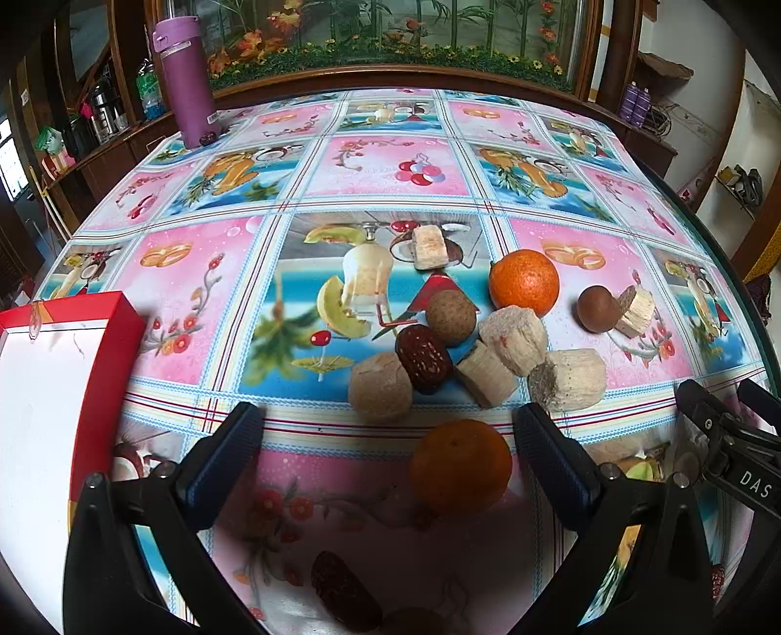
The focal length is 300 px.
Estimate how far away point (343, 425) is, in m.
0.109
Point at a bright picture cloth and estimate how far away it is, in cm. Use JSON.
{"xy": [195, 303], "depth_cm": 14.4}
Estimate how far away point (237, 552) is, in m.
0.076
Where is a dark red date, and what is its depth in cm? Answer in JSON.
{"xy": [423, 359], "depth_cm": 11.0}
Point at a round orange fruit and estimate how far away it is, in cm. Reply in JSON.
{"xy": [462, 467], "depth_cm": 7.8}
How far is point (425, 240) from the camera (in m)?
0.140
